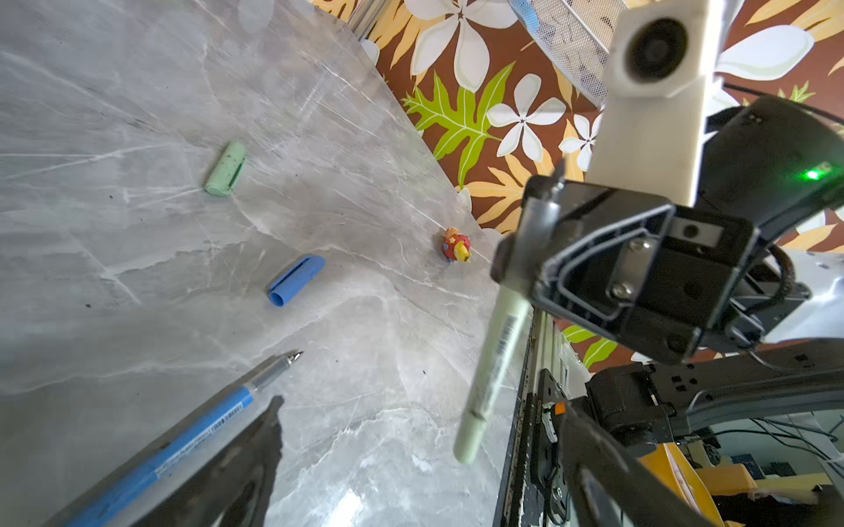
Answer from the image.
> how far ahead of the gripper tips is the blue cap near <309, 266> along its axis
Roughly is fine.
~16 cm
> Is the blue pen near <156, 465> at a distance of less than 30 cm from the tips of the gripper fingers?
Yes
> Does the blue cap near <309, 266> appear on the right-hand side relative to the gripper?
No
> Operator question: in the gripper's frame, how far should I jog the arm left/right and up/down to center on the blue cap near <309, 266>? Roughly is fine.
Left 9 cm, down 3 cm
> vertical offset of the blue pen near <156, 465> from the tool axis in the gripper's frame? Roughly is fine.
Down 5 cm
